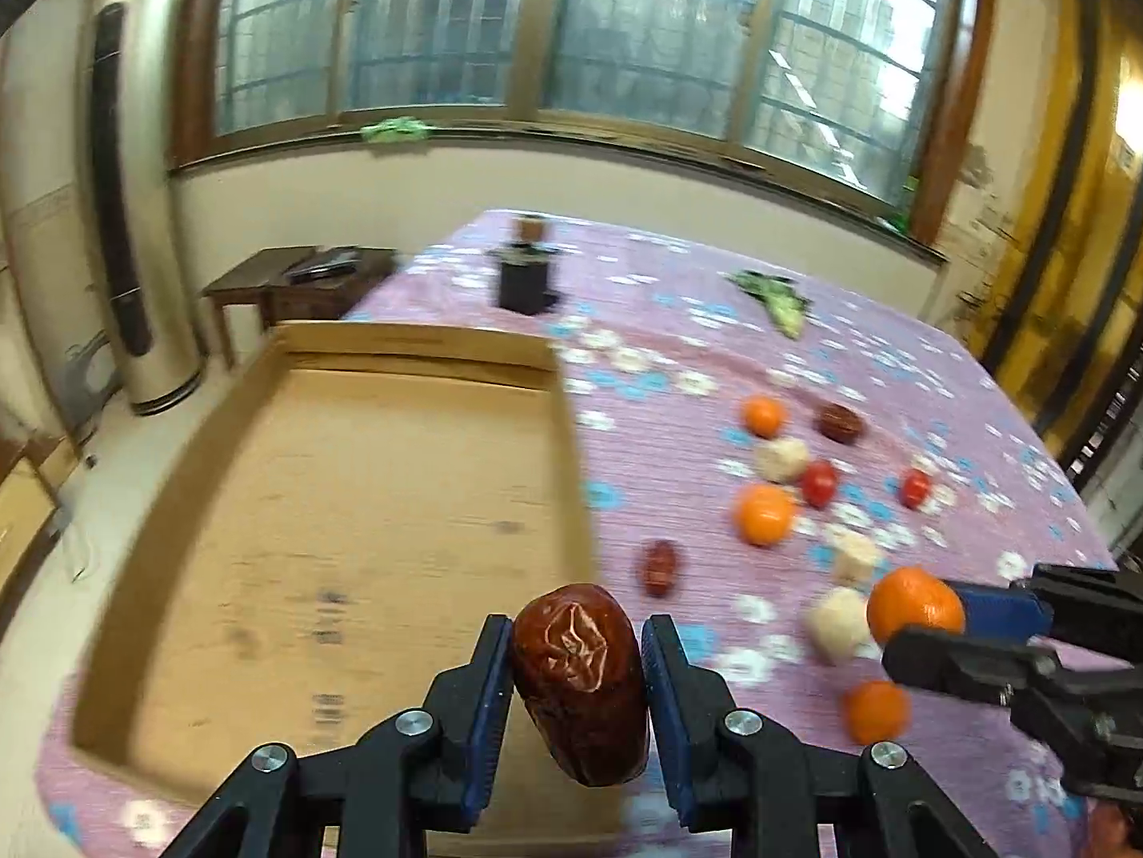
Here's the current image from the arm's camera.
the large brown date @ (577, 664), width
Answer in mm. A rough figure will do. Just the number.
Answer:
27
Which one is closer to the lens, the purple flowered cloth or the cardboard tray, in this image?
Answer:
cardboard tray
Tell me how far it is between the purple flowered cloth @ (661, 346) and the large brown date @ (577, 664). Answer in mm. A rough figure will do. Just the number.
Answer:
367
